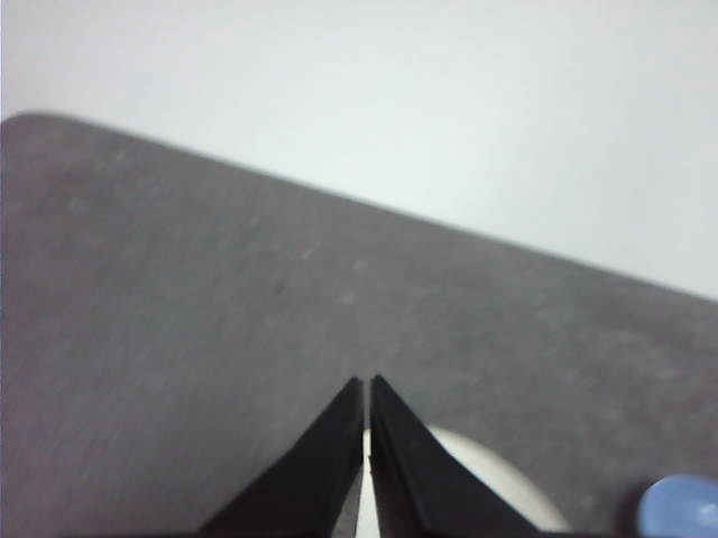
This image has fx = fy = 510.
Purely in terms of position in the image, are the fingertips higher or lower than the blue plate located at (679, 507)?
In the image, the fingertips appear higher than the blue plate located at (679, 507).
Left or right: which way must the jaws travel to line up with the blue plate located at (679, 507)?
I'd say right.
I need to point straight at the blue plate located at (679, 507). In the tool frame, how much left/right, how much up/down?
Move the gripper 26.2 centimeters to the right and 26.8 centimeters down.
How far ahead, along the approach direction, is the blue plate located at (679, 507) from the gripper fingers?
About 22.8 centimeters, forward only.
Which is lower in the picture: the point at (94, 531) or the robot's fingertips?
In the picture, the point at (94, 531) appears lower than the robot's fingertips.
